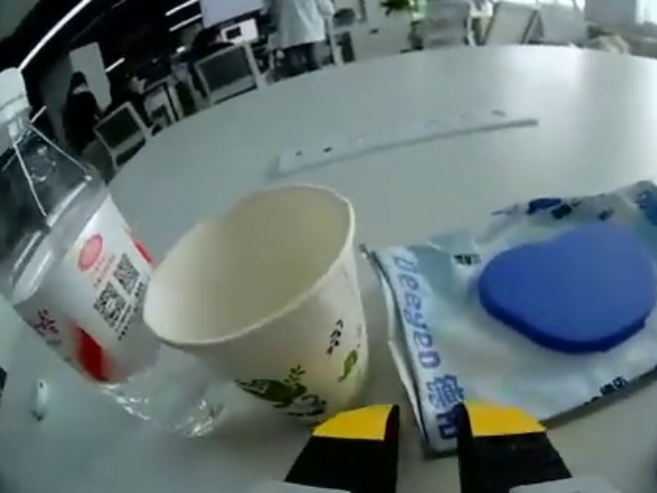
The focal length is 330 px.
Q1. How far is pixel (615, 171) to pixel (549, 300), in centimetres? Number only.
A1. 18.1

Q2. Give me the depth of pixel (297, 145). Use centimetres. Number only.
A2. 37.7

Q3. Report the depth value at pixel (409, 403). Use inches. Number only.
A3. 4.9

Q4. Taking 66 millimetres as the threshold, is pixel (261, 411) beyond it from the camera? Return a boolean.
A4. true

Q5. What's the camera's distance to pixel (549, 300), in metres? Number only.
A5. 0.127

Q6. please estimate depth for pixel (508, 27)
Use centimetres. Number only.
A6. 108.3

